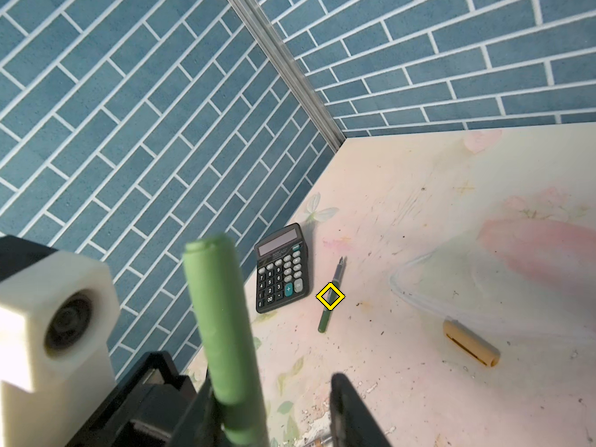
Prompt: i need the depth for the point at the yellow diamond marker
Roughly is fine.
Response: 0.48m.

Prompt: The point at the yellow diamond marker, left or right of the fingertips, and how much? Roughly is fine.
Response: Right: 0.10m.

